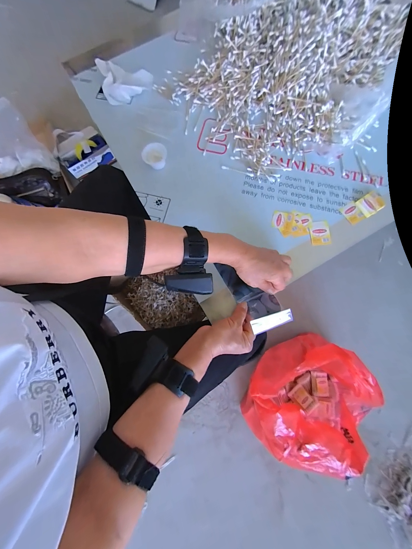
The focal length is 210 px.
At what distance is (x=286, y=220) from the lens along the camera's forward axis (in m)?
0.43

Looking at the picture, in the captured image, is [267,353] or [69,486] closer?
[69,486]

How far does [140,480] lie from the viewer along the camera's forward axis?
0.707ft

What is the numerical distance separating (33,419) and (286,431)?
23.76 inches

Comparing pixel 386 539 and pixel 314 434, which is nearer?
pixel 314 434

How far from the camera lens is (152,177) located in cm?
47.9

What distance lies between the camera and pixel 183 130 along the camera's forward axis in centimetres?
48.2

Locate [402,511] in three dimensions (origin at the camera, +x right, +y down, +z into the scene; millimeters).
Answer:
(636, 767, 669)

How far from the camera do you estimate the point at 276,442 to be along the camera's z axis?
0.55 m

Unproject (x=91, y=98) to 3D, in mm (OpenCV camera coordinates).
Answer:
(-291, -449, 526)

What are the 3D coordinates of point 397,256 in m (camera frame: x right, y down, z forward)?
(0.807, -0.078, 0.873)

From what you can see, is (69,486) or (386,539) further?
(386,539)

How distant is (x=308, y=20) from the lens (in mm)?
410

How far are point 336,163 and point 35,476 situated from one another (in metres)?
0.64

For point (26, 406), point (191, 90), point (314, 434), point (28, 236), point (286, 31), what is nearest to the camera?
point (26, 406)

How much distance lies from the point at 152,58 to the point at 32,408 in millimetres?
813

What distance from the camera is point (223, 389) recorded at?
78.2cm

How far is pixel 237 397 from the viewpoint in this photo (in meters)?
0.78

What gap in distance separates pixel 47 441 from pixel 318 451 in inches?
26.14

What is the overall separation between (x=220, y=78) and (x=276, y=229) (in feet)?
1.23

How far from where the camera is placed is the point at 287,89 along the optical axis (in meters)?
0.44

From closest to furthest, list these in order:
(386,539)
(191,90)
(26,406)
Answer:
(26,406), (191,90), (386,539)

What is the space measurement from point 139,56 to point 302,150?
0.51 metres
